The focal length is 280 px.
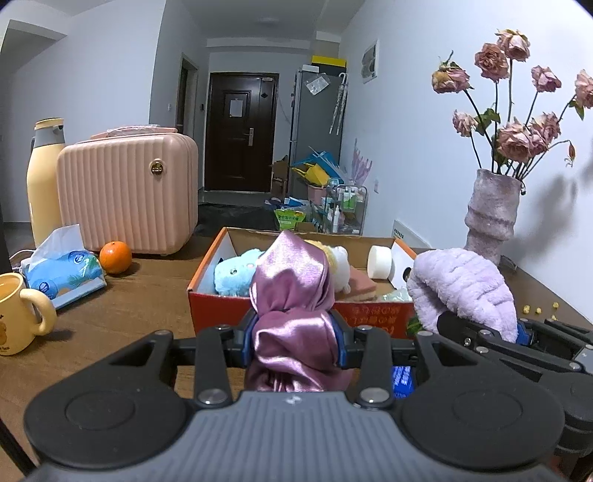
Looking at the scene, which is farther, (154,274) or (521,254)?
(521,254)

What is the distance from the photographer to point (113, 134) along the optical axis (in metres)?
0.47

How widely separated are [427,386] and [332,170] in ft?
8.29

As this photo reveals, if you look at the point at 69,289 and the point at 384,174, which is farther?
the point at 384,174

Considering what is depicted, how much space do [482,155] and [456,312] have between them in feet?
3.12

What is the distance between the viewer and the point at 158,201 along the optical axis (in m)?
0.46

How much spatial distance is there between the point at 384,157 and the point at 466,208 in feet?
3.12

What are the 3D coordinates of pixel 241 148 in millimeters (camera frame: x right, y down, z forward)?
(-920, -1713, 4509)

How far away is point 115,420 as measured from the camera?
42mm

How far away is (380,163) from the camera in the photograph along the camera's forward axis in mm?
1832

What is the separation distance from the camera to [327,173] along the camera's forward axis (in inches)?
102.92

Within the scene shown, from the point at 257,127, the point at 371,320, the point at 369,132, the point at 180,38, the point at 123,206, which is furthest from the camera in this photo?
the point at 257,127

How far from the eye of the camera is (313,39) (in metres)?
3.12

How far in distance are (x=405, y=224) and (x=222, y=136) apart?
3894mm

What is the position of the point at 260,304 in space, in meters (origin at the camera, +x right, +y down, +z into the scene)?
(-0.017, 0.028, 0.134)

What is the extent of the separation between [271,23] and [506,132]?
4.05m

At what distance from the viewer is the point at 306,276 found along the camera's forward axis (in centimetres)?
13.8

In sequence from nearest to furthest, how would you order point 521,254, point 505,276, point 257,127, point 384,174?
point 505,276 < point 521,254 < point 384,174 < point 257,127

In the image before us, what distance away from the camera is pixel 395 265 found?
492mm

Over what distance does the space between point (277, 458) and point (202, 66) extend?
4.84 metres

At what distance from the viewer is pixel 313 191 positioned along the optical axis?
276.9cm

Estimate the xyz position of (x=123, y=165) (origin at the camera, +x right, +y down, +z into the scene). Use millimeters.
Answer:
(-312, -150, 422)

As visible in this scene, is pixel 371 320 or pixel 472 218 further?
pixel 472 218
